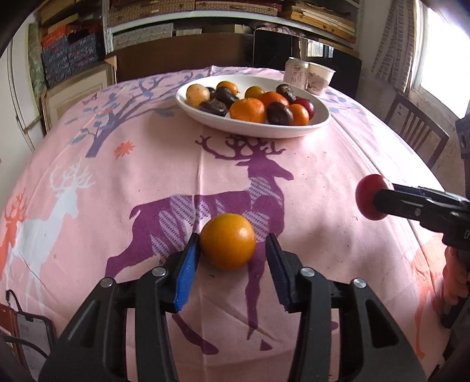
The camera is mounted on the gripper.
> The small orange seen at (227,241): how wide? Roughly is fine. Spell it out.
four centimetres
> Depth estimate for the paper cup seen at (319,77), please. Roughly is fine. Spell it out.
thirty-six centimetres
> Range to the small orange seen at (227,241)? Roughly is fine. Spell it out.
eleven centimetres
